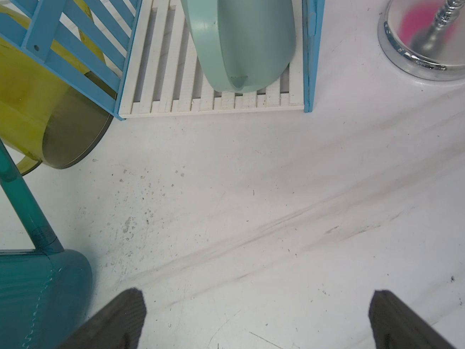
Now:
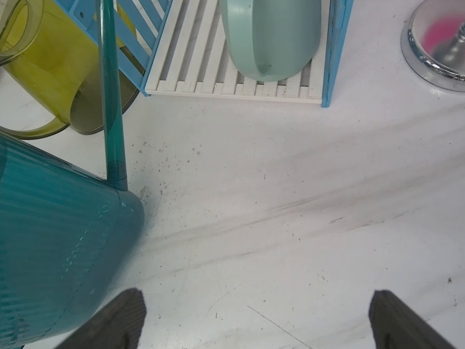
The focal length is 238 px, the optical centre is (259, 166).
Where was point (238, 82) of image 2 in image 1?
[215, 95]
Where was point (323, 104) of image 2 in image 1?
[306, 109]
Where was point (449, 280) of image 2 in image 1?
[452, 279]
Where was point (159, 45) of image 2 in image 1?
[129, 65]
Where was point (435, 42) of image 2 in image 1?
[412, 33]
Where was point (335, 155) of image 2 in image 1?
[323, 161]
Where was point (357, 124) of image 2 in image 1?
[343, 126]
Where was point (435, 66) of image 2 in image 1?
[415, 57]
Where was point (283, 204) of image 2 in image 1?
[275, 219]
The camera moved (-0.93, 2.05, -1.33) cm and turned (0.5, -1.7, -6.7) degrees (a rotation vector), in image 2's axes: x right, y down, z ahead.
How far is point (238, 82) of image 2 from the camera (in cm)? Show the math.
Match in image 1: (215, 95)
Lens distortion: small, but non-square pixels can throw off triangulation
Estimated depth ≈ 35.7 cm
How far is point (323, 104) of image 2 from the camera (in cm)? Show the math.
Match in image 1: (306, 109)
Lens distortion: small
With the camera's turn undone = (306, 109) rotated by (-0.5, 1.7, 6.7) degrees = (320, 117)
Parallax in y = 117 − 104 = 13 px
Pixels from centre = 117 − 166 = -49 px
Depth = (focal length × move down − pixels from centre × move ahead) ÷ parallax = (238 × 2.05 − (-49) × (-1.33)) ÷ 13 = (487.9 − 65.17) ÷ 13 = 422.73 ÷ 13 = 32.5 cm
